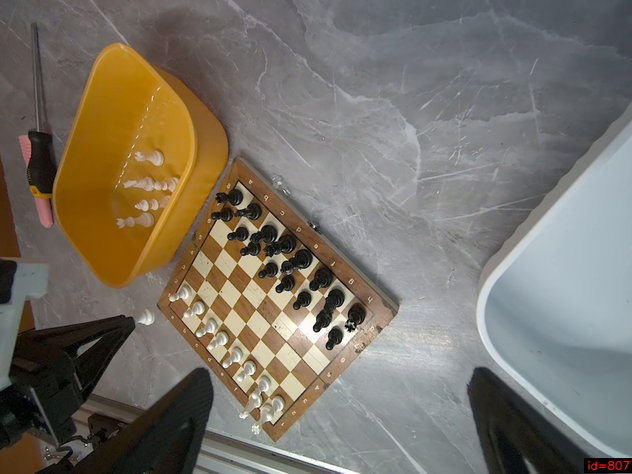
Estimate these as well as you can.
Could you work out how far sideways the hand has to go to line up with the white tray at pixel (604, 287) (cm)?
To line the gripper up with the white tray at pixel (604, 287), it needs to move 22.2 centimetres right.
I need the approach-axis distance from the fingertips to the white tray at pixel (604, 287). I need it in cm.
The white tray at pixel (604, 287) lies ahead of the gripper tips, along the gripper axis, by 11.2 centimetres.
